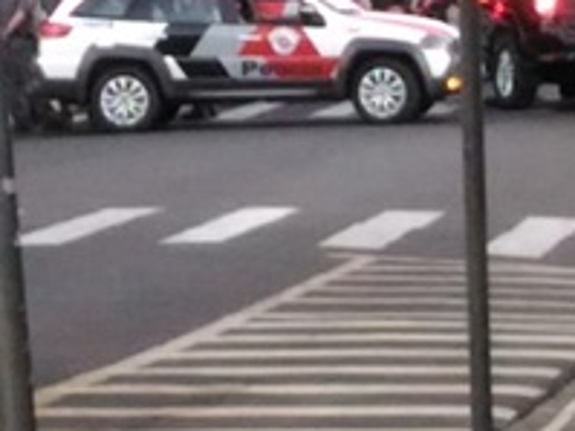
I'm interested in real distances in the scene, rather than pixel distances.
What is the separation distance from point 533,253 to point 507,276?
5.09 feet

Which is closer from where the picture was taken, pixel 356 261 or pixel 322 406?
pixel 322 406

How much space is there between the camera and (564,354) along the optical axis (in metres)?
19.3

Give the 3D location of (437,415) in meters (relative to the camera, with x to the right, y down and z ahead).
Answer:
(0.69, 0.91, 16.89)

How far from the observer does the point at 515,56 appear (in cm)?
4075

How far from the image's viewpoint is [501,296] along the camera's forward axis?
22.3 meters

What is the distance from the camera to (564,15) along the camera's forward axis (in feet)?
132

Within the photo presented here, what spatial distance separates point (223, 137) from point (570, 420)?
2058cm

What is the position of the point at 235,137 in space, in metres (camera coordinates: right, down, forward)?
(-0.52, -0.78, 37.00)

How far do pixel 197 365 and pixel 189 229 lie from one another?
8.07m

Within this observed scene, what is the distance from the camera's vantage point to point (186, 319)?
69.1ft

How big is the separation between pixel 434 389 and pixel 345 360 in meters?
1.21

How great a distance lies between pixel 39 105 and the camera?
3849cm

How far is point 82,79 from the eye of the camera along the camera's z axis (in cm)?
3840

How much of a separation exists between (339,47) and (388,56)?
520mm

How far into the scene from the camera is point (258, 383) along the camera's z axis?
17939 millimetres

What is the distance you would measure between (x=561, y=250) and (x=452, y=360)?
256 inches

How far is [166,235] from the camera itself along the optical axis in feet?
86.1

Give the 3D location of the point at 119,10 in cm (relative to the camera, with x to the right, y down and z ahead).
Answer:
(-176, -215, 3863)
